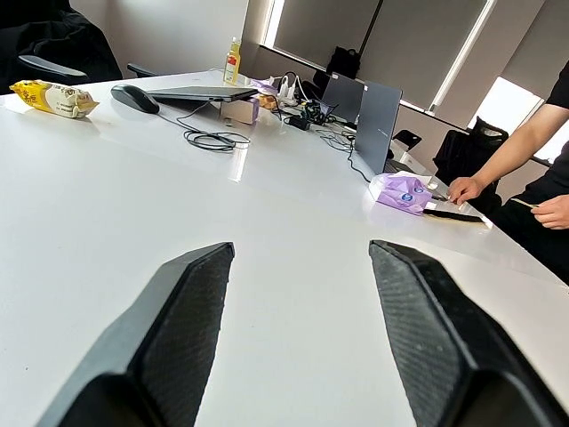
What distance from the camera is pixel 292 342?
231 mm

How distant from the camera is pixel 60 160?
0.33 metres

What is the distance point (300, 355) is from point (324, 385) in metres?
0.03

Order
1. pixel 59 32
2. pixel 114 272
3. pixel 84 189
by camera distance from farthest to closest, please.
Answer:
pixel 59 32 → pixel 84 189 → pixel 114 272

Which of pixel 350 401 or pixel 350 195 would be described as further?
pixel 350 195

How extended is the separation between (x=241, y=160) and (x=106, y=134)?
8.85 inches

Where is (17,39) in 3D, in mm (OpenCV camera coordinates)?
(-970, -673, 912)

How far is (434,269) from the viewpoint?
0.07 meters

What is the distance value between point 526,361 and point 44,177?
0.41 m

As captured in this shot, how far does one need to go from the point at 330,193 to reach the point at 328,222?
13.7cm

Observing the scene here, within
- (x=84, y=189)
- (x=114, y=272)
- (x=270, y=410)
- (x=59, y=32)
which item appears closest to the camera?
(x=270, y=410)

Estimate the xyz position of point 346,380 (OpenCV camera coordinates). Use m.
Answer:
(0.042, 0.120, 0.219)

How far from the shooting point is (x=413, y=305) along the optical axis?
6.9 cm

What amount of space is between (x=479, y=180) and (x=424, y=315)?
100.0 centimetres

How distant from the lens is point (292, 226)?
1.306 ft

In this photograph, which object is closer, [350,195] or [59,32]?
[350,195]

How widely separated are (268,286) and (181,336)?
8.48 inches

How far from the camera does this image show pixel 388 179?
2.035 ft

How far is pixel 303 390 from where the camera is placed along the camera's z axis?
20.0 centimetres

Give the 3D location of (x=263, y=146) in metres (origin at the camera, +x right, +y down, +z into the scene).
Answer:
(-0.077, -0.216, 0.680)

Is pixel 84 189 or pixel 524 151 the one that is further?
pixel 524 151

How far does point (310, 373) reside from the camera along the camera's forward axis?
0.21m

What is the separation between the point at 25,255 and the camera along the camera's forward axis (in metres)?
0.21
